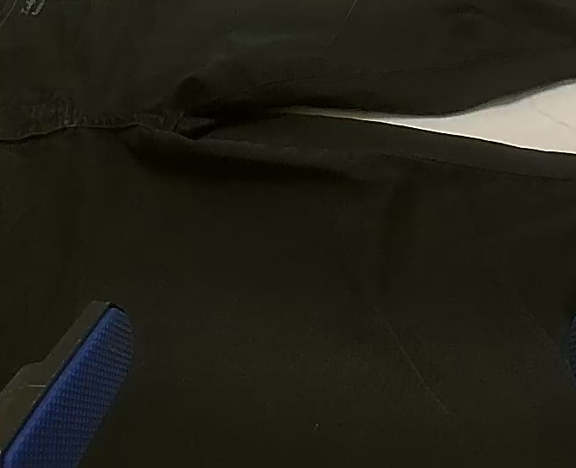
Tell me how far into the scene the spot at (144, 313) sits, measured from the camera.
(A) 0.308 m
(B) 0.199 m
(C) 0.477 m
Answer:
A
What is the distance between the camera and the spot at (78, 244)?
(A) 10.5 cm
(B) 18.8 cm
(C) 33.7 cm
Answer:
C
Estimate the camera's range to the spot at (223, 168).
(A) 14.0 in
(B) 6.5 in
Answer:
A
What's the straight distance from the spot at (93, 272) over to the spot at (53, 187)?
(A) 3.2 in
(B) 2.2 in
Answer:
A
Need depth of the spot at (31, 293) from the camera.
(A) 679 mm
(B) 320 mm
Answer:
B
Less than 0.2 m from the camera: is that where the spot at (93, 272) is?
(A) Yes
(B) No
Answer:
B
